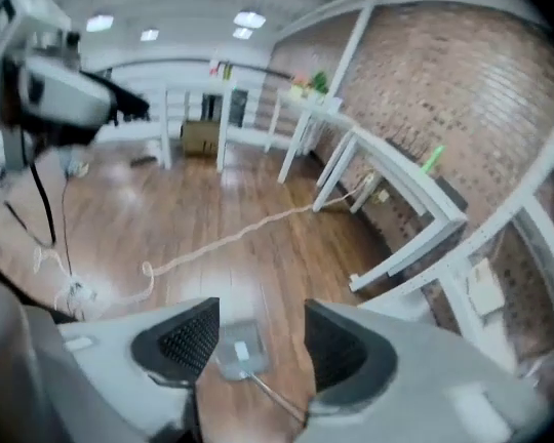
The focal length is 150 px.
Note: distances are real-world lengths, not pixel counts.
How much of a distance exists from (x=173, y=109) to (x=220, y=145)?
1116 mm

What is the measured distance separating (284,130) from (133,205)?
2.16m

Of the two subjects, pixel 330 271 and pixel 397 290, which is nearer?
pixel 397 290

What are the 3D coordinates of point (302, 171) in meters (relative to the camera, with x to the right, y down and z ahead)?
(0.318, -0.617, 1.880)

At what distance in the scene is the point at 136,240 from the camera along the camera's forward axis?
724 millimetres

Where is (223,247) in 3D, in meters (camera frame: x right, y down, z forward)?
(-0.328, 0.162, 0.905)

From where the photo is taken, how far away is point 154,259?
0.70 meters

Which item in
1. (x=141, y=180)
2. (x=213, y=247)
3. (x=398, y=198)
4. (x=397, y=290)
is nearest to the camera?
(x=397, y=290)

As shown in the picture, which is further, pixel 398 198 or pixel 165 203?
pixel 398 198

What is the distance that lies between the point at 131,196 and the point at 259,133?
1.77 m

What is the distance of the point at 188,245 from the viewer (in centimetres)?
83.4

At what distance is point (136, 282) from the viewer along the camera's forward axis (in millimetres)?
593

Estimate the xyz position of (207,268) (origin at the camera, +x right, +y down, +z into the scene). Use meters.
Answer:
(-0.382, 0.263, 0.791)

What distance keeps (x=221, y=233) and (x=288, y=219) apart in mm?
542

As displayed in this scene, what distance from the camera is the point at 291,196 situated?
1468mm

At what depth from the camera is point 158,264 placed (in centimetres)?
69.9

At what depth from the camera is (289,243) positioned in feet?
3.58

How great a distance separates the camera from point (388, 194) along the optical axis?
1.27 metres

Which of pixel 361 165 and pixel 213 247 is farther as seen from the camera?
pixel 361 165

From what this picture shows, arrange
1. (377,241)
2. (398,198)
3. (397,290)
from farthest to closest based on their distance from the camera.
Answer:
(377,241) > (398,198) > (397,290)

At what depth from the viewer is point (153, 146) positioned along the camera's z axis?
1.38 meters

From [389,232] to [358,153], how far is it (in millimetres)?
901

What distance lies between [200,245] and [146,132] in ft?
6.17
